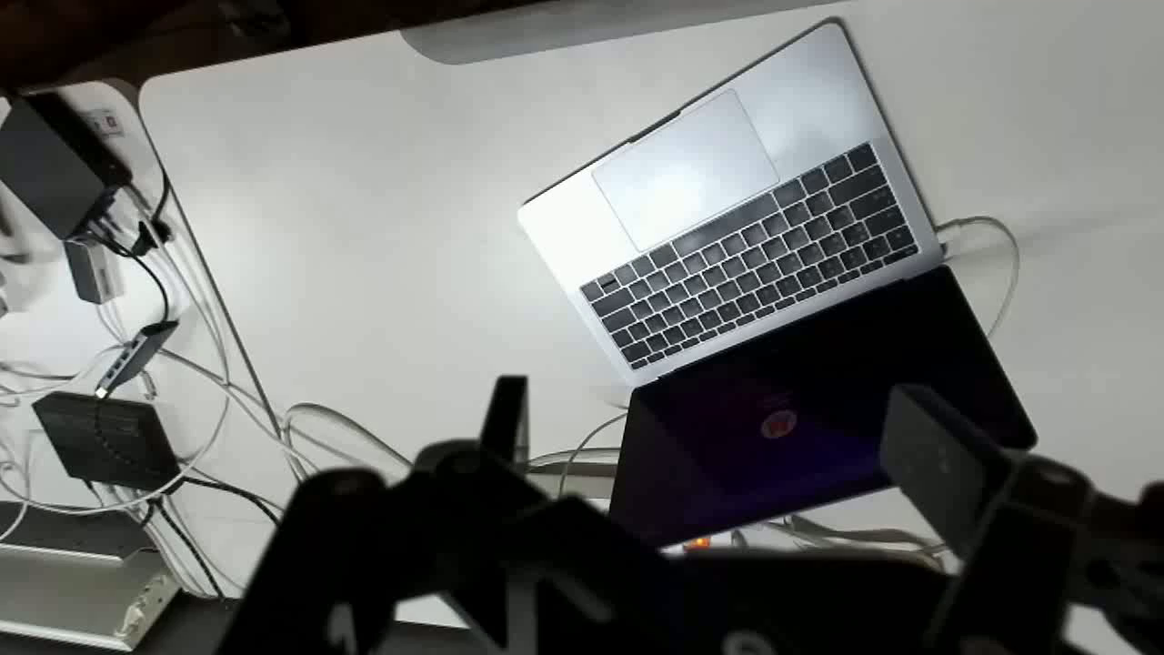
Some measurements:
Operator: Looking at the picture, what's the actual width of the laptop at (x=741, y=219)?
Robot: 21.1cm
Operator: Looking at the picture, what's the actual width of the trackpad?
Robot: 8.4cm
Operator: What would a ruler say the trackpad is, lengthwise?
Robot: 13.4cm
Operator: Give an estimate of the overall length of the laptop at (x=741, y=219).
Robot: 30.5cm
